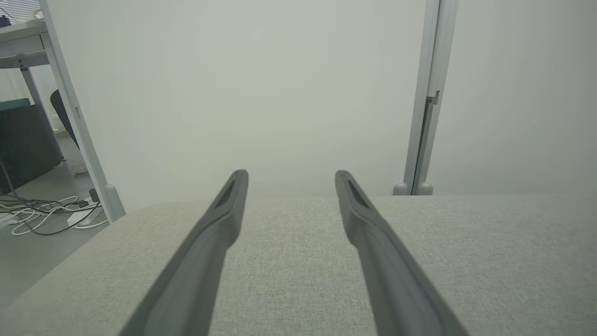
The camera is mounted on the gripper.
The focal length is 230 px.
Q: Guess how far point (204, 82) is from the lens.
A: 19.9 cm B: 35.4 cm C: 63.1 cm D: 11.1 cm
A: C
Q: Work out how far point (204, 82) is from point (455, 209).
A: 64.3 cm B: 40.4 cm
A: A
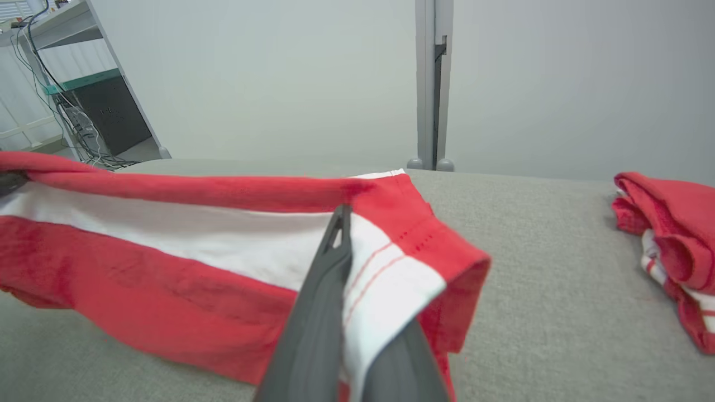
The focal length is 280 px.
Q: Guess how far point (61, 24) is from the lens.
A: 106.4 cm B: 73.1 cm
A: A
Q: Work out how far point (510, 274) is from point (95, 156).
A: 239.2 cm B: 492.0 cm
A: A
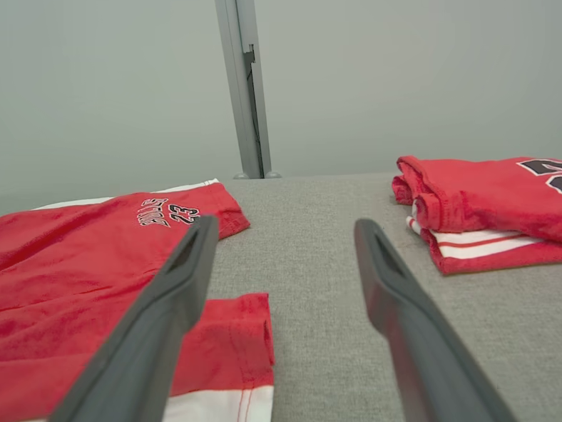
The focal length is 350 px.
Q: Guess how far point (312, 93) is from the lens.
A: 115.2 cm B: 68.7 cm
A: B
Q: Work out how far point (145, 54) is from point (60, 177).
A: 69.0 cm B: 37.6 cm C: 11.1 cm D: 20.4 cm
A: B
